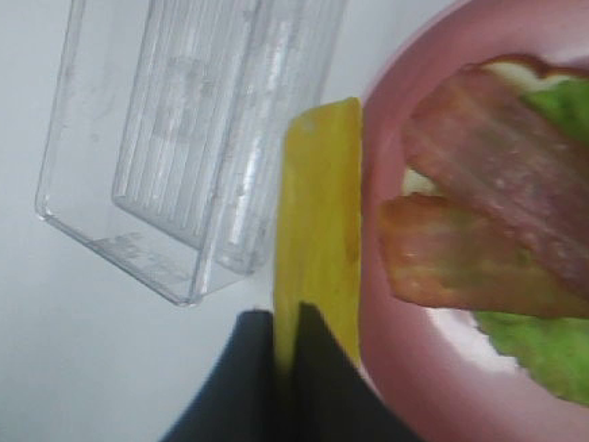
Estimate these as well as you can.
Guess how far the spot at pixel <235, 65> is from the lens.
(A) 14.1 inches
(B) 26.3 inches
A
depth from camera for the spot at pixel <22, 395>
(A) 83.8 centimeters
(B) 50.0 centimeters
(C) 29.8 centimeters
B
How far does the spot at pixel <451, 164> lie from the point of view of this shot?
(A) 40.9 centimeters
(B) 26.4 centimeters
B
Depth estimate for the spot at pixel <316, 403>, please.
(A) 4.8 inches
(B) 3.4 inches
B
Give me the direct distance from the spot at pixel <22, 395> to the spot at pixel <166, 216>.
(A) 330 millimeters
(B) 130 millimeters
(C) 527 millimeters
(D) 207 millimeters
D
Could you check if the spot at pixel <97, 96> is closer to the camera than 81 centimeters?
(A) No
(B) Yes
B
